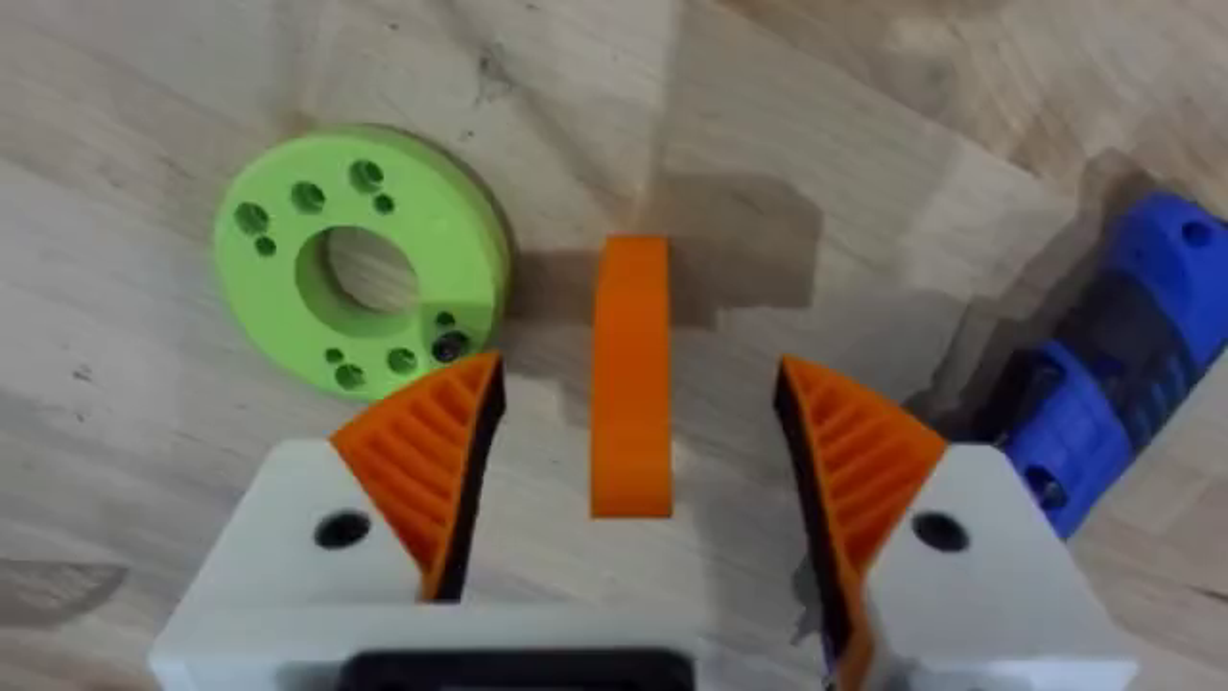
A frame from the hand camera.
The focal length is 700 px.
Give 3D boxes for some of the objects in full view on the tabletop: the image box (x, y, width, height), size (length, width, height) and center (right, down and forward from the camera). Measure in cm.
- orange plastic block: [591, 236, 82, 282]; [4.0, 1.8, 8.8]; [0.5, 0.1, 19.4] cm
- green plastic ring: [213, 127, 297, 272]; [8.7, 7.8, 2.2]; [-7.7, -2.7, 22.1] cm

